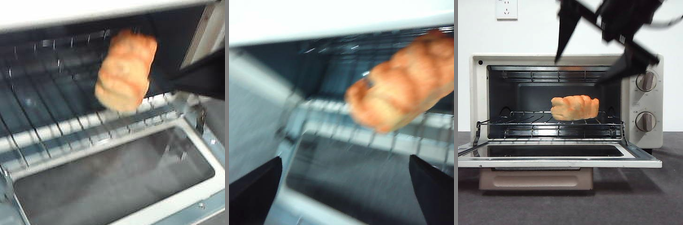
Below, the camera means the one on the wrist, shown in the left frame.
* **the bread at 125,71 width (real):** 2.1 inches
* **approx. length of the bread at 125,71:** 3.4 inches
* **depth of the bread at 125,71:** 15.3 inches
